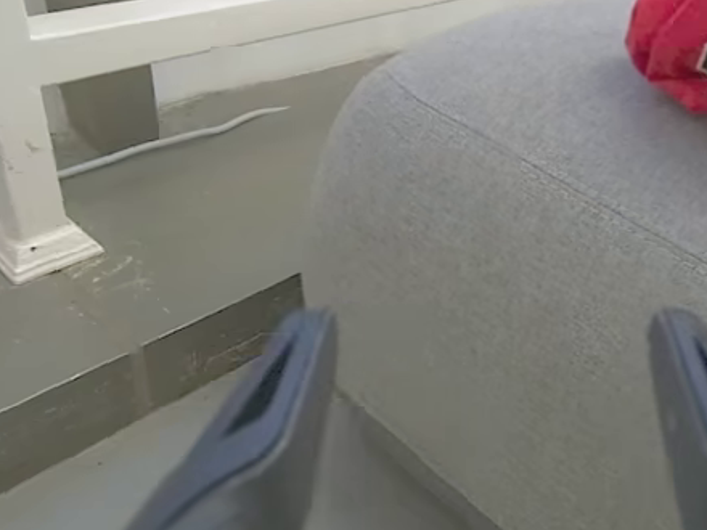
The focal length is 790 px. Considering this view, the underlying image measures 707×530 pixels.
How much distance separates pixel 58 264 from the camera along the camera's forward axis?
713mm

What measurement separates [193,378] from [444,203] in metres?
0.376

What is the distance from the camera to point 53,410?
0.614 m

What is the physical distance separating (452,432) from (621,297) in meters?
0.121

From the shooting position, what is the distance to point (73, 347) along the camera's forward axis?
0.637m

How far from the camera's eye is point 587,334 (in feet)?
1.132

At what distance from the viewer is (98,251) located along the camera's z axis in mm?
737

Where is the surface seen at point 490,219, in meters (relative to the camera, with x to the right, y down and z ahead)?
(0.070, -0.024, 0.385)

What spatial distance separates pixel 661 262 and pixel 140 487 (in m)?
0.446

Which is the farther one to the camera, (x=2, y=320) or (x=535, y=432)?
(x=2, y=320)

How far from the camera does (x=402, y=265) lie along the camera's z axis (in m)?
0.413

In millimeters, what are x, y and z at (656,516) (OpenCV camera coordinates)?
(135, 111, 328)

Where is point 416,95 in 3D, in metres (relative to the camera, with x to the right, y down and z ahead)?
(0.038, -0.096, 0.441)

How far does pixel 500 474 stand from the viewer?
390 mm

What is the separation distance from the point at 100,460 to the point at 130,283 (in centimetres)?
15.3

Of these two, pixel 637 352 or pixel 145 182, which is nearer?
pixel 637 352

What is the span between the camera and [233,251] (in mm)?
761

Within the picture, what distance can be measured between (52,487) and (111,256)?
213 mm

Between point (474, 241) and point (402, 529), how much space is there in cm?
29.8

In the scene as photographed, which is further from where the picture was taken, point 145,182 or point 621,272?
point 145,182

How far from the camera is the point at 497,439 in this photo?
1.264 feet
